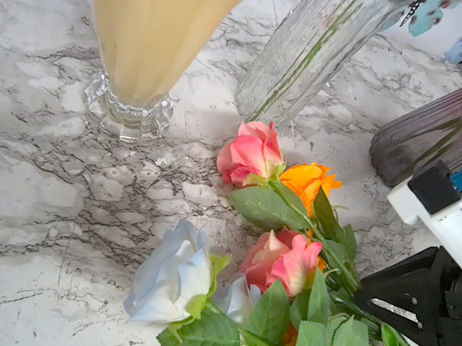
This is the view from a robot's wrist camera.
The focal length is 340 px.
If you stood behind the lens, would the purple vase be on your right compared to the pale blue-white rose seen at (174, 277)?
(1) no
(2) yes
2

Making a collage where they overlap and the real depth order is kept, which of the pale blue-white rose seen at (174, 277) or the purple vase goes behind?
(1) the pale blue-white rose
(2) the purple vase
2

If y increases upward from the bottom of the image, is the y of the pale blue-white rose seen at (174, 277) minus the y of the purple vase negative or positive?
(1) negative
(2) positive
1

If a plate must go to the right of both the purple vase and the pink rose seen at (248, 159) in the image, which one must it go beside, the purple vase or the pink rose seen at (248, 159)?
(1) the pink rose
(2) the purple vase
2

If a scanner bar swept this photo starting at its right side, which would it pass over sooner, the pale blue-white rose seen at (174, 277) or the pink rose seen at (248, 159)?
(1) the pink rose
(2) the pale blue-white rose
1

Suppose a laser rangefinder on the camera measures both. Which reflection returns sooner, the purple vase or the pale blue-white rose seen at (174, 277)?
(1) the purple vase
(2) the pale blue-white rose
2

